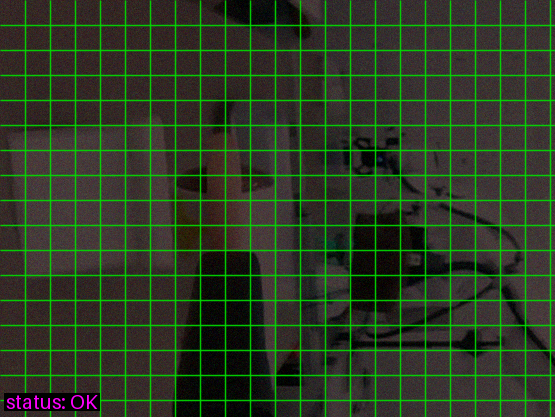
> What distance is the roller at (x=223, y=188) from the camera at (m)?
Approximately 0.21 metres
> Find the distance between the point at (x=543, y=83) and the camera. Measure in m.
Approximately 3.46 metres
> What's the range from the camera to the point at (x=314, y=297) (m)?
Approximately 2.20 metres
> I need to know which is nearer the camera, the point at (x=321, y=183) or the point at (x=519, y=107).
The point at (x=321, y=183)
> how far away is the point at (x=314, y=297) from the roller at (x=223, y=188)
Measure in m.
Approximately 2.02 metres
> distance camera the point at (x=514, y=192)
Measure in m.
Approximately 3.60 metres
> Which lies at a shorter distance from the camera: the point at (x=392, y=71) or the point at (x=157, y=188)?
The point at (x=157, y=188)
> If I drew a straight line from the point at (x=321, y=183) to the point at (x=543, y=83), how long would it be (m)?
Approximately 1.90 metres
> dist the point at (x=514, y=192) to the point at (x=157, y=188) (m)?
Approximately 3.50 metres
